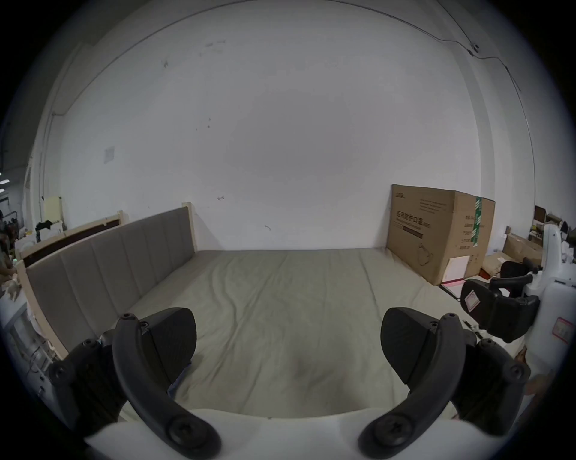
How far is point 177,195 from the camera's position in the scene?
1125mm

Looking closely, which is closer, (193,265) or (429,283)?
(429,283)

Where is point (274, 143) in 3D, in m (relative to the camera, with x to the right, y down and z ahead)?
(-0.091, -0.583, 1.046)

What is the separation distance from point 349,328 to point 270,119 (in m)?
1.241

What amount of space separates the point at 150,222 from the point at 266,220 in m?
0.743

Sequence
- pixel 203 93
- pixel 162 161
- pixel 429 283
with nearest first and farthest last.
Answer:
pixel 429 283
pixel 203 93
pixel 162 161

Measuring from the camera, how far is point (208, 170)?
1.085 metres

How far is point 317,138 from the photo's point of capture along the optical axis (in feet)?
3.393

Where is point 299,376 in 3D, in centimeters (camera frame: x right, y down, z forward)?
(2.9, 37.9, 33.7)

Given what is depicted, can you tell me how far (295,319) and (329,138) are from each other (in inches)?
42.84

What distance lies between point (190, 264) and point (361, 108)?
1597mm

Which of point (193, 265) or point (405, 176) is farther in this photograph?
point (405, 176)

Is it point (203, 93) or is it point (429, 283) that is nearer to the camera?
point (429, 283)

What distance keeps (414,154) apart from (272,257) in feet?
4.450

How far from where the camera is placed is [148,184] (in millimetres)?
1091

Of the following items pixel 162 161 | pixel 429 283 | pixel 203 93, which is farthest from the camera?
pixel 162 161

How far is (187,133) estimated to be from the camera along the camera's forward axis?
100.1 cm

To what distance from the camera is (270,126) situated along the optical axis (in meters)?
1.011

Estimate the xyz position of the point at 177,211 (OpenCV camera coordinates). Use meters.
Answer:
(-0.728, -0.127, 0.971)

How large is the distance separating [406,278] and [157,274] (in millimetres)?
1344

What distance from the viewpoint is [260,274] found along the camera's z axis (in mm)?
882

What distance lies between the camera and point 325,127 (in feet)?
3.315

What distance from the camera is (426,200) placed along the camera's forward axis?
29.75 inches
